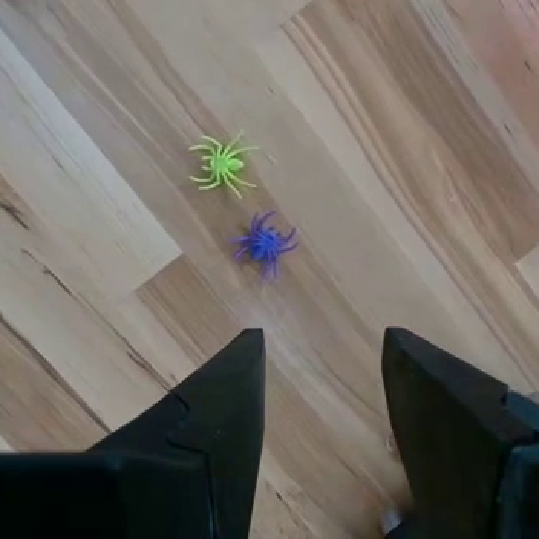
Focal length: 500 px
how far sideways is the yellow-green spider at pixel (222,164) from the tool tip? left: 0.041 m
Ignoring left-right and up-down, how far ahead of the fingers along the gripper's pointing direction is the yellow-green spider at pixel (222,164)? about 0.151 m
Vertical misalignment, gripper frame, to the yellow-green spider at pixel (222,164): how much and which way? up: 0.016 m
